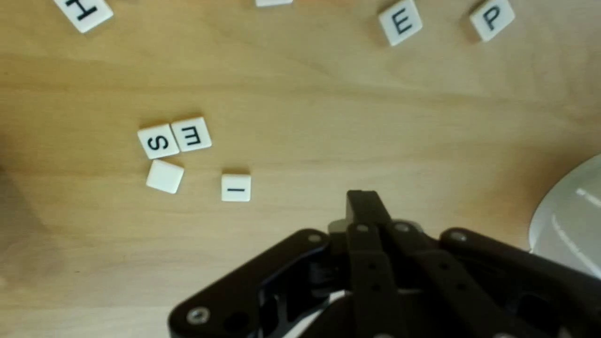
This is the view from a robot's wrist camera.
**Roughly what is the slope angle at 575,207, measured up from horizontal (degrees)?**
62

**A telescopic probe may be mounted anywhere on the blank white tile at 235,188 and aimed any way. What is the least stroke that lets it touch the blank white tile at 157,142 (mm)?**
31

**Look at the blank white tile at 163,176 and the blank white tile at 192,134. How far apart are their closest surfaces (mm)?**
12

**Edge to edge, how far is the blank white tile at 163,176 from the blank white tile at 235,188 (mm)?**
24

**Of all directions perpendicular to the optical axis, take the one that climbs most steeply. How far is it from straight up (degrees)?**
59

